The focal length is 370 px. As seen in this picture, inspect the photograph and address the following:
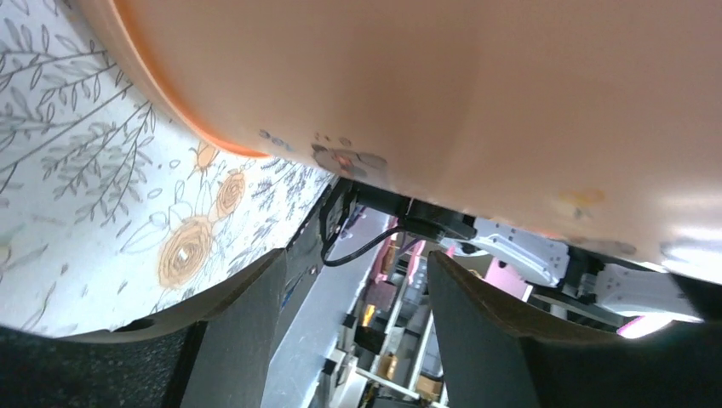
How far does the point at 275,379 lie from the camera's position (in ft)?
1.427

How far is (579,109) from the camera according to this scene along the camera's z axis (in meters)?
0.074

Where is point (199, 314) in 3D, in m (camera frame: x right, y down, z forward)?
(-0.035, 0.023, 0.079)

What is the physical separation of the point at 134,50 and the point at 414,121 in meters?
0.084

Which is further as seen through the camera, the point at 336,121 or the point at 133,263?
the point at 133,263

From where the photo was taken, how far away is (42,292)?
12.3 centimetres

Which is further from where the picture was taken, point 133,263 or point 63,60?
point 133,263

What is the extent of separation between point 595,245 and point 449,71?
8.3 cm

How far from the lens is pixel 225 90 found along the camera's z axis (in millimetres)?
113

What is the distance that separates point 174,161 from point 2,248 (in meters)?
0.068

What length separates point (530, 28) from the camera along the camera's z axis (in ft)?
0.214

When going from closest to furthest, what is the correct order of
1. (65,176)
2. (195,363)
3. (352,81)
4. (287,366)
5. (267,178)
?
(195,363), (352,81), (65,176), (267,178), (287,366)

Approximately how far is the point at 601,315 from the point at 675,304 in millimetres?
111

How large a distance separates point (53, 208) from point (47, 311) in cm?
3.9

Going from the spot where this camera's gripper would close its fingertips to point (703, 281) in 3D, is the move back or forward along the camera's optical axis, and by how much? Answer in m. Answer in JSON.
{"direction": "forward", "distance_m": 0.073}

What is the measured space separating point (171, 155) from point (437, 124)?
0.398ft

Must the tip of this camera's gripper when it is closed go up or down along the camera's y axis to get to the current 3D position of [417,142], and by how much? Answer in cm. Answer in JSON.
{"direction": "up", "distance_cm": 3.7}

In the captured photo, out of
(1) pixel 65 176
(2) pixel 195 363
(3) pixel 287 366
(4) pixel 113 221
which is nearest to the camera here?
(2) pixel 195 363

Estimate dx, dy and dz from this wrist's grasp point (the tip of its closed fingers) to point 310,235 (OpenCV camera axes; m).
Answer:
(-0.052, 0.009, 0.226)

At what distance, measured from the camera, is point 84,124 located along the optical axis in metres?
0.117

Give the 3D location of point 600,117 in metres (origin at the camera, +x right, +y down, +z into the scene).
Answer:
(0.049, -0.019, 0.074)

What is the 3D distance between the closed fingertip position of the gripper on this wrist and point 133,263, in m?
0.098

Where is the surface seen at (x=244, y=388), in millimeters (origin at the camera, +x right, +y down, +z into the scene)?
(-32, 49, 98)

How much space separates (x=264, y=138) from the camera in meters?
0.133

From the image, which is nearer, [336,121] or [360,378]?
[336,121]

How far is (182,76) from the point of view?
115 millimetres

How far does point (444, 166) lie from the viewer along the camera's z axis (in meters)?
0.105
